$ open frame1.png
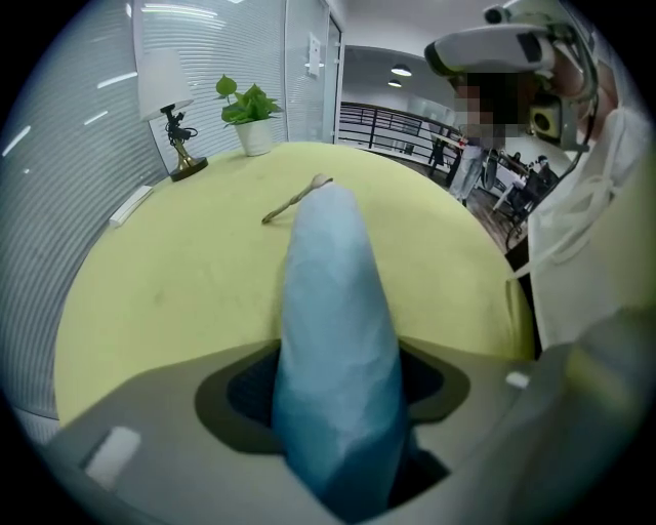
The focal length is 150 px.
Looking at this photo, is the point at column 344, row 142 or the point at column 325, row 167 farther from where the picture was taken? the point at column 344, row 142
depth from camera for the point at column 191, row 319 around 0.109m
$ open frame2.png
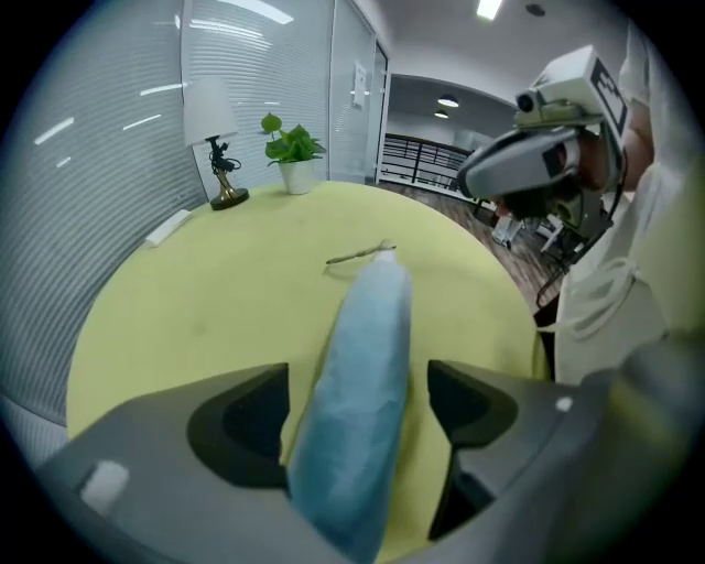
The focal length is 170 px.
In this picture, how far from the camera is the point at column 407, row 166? around 2.973m
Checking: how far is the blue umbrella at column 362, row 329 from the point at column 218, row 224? around 0.451m
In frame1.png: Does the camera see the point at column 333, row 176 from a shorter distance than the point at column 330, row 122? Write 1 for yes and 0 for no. 1
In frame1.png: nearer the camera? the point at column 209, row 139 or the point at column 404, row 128 the point at column 209, row 139
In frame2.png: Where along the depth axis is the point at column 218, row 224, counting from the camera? around 0.333m
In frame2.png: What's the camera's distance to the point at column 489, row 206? around 2.648m
